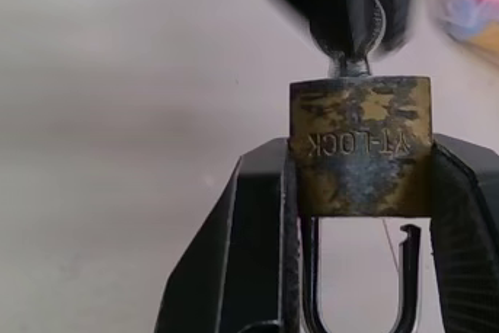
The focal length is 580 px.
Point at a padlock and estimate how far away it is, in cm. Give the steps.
Location: (358, 128)
Edge pixels: (291, 146), (431, 146)
Apparent size = 431 − 291 = 140 px
Actual size ≈ 2.3 cm
Depth = focal length × actual size / apparent size = 580 × 2.3 / 140 = 9.5 cm
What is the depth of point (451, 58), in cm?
42.0
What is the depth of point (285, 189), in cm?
8.1
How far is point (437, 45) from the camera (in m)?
0.412
